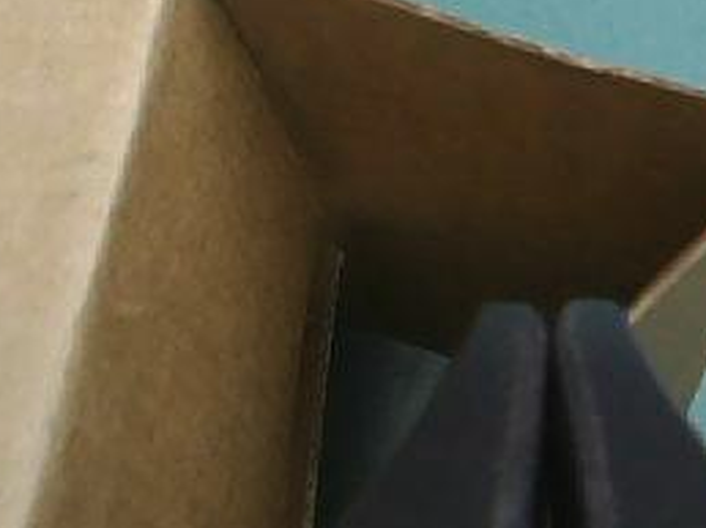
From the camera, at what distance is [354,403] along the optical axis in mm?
376

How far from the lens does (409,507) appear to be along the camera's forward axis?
88 mm

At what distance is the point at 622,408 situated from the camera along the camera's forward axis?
9.9 centimetres

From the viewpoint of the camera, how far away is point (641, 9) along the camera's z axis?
39.9cm
